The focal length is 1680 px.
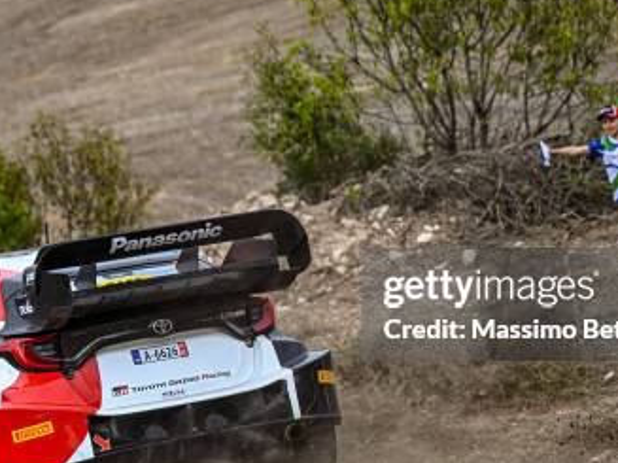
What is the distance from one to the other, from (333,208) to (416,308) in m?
4.46

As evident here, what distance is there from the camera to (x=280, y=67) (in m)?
18.9

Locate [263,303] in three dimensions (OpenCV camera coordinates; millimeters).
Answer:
(-257, 407, 9539)

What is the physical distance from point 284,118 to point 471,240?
3.39 meters

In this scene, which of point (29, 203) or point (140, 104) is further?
point (140, 104)

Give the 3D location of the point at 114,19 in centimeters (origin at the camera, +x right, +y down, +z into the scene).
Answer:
(-512, -557, 4392)

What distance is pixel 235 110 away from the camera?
3226 centimetres

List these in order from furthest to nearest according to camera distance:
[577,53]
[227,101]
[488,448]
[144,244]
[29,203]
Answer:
[227,101], [29,203], [577,53], [488,448], [144,244]

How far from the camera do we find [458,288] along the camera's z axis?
1331 cm

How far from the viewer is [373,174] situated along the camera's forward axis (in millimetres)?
17754

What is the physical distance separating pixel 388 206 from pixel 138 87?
1997 cm

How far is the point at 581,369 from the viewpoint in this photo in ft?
39.4

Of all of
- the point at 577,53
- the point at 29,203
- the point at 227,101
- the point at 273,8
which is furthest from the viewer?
the point at 273,8

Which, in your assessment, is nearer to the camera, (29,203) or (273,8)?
(29,203)

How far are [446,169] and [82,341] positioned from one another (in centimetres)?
884

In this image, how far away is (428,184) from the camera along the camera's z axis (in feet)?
56.4

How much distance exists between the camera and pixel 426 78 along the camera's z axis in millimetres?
17831

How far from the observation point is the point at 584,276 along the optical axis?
43.1ft

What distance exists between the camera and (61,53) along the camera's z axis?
1660 inches

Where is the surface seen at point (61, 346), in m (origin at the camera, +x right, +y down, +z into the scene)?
(-1.30, 0.61, 8.82)

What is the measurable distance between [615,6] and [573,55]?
73 cm

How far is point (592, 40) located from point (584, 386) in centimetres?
738

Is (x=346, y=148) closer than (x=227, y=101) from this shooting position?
Yes
